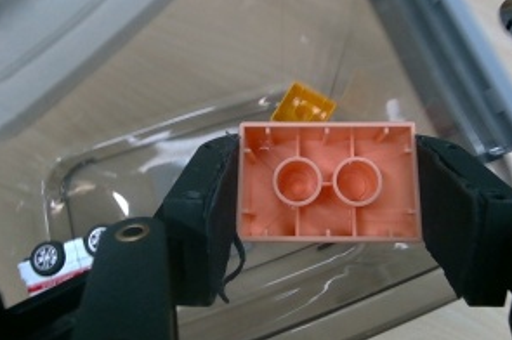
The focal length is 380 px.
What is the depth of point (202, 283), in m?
0.071
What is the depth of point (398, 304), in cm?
10.8
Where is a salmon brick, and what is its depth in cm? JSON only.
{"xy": [327, 183], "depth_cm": 9.2}
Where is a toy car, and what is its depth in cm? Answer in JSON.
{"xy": [58, 262], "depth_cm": 18.8}
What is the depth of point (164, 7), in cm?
29.9
